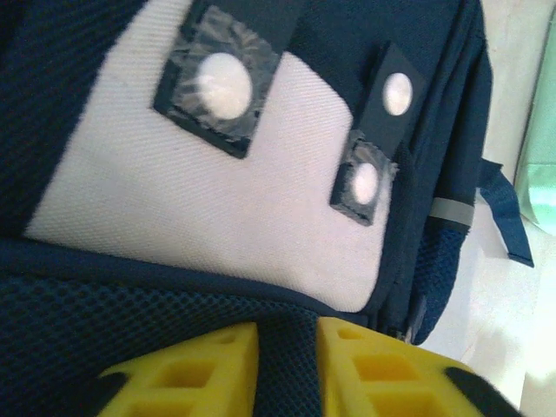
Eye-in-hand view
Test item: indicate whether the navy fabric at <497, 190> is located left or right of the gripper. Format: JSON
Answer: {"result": "right"}
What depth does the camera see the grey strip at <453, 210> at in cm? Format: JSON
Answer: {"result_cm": 16.7}
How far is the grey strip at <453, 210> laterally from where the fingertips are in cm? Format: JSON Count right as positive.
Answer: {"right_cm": 8.4}
